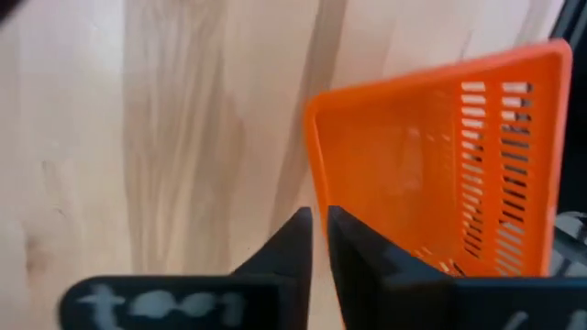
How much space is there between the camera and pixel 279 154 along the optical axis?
0.574 ft

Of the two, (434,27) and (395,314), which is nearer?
(395,314)

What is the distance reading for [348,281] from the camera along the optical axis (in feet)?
0.259

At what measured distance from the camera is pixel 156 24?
143mm

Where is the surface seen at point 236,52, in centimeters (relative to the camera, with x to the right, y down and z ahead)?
(-3.1, -6.0, 15.4)

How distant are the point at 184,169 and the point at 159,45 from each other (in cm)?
6.5

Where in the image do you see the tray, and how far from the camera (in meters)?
[440, 157], 0.195 meters

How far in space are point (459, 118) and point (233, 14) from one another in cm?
14.5

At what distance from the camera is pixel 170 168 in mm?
166

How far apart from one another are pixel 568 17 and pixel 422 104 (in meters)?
0.107

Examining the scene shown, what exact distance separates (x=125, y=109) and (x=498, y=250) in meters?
0.223

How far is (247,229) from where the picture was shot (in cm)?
18.6

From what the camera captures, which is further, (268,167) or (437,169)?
(437,169)

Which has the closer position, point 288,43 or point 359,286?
point 359,286

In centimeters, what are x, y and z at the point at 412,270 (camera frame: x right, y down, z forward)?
(2.4, 2.1, 6.1)

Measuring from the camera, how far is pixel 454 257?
214 millimetres

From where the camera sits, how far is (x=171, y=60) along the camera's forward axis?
0.490 feet

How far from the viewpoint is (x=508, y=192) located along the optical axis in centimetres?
16.2
